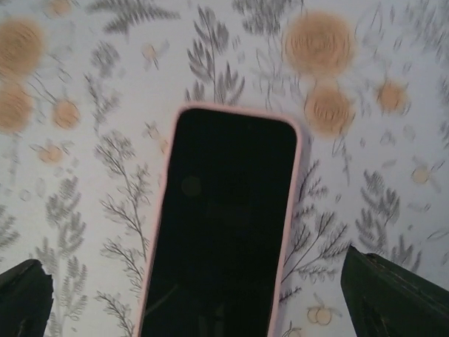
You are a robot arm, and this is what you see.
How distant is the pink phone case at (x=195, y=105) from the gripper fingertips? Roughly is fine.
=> 12 centimeters.
